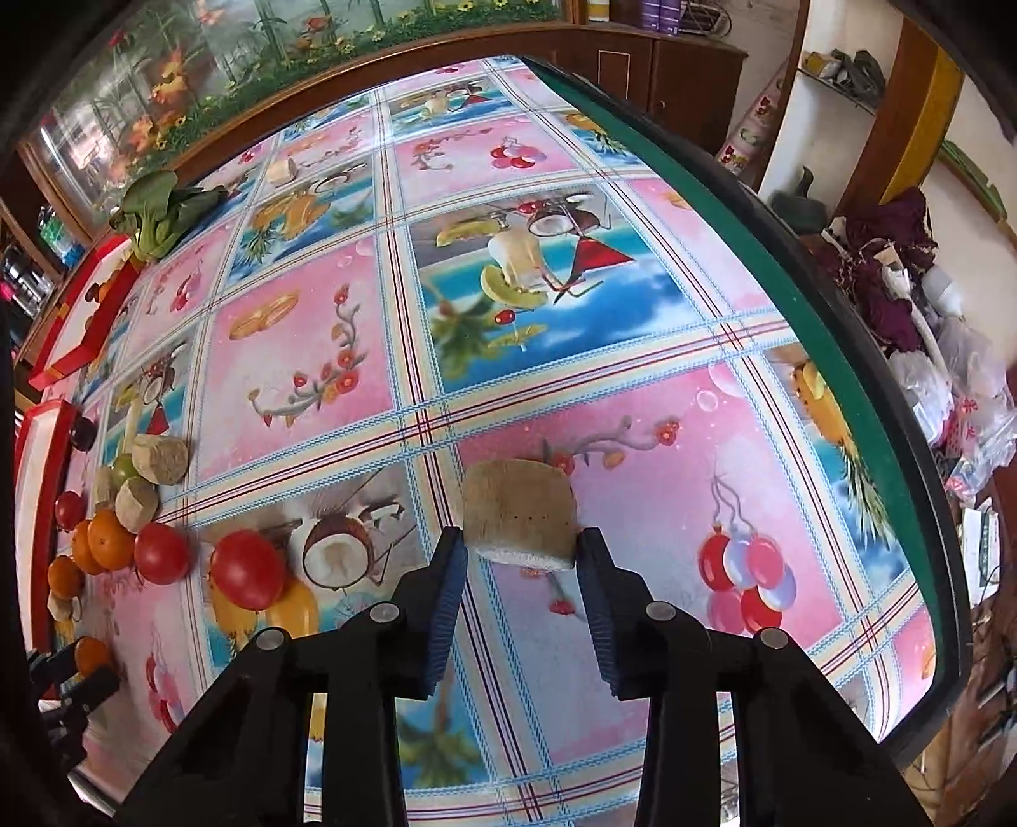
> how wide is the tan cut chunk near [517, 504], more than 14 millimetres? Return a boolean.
True
